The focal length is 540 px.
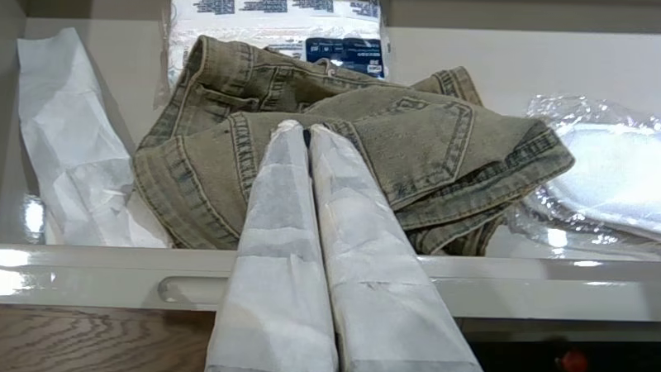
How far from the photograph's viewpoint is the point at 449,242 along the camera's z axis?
1.210 feet

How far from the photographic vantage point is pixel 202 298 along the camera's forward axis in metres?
0.245

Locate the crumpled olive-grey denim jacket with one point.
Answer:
(357, 149)

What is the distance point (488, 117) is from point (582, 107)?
0.769ft

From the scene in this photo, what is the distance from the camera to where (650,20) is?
57.4cm

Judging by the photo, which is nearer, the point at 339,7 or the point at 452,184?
the point at 452,184

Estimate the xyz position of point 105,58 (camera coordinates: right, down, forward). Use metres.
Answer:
(-0.211, -0.119, 0.481)

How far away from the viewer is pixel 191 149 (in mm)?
358

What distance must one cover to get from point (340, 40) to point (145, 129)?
0.192 metres

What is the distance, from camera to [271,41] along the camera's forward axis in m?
0.467

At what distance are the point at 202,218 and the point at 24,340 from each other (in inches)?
24.19

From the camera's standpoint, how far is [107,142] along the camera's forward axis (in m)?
0.435

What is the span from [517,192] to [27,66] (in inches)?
16.38

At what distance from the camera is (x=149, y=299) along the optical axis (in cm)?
24.4

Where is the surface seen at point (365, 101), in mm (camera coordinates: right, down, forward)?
(24, -62, 403)

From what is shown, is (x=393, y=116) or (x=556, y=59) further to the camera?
(x=556, y=59)

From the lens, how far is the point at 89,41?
482 mm

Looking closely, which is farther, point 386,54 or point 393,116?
point 386,54
